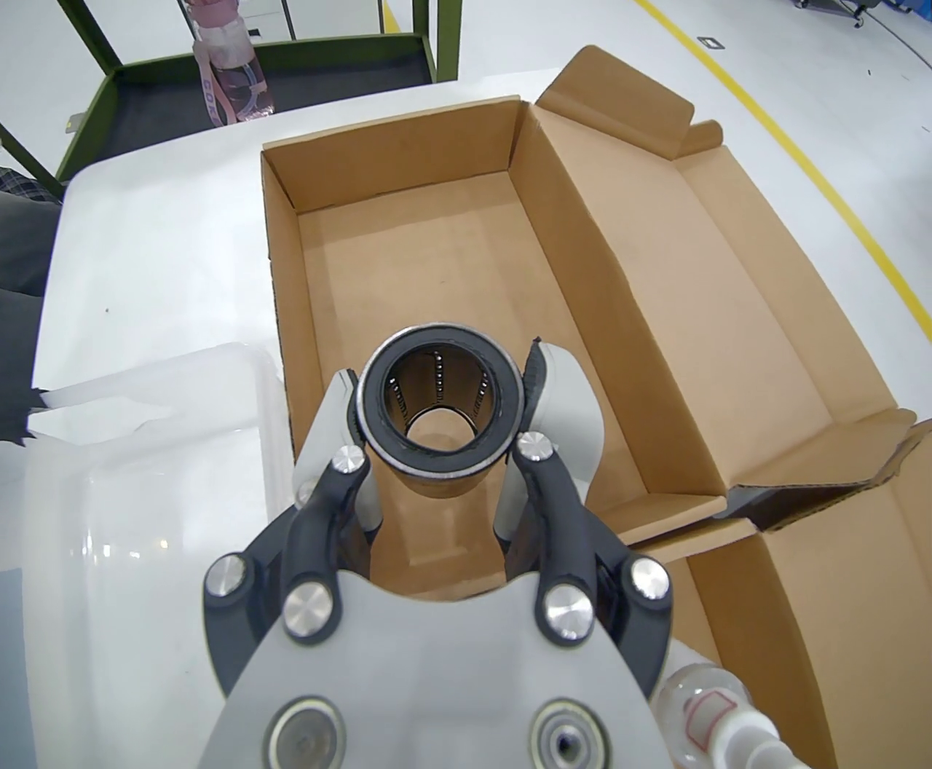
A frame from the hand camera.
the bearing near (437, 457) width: 5 centimetres.
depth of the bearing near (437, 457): 10 centimetres.
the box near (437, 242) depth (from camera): 30 centimetres.
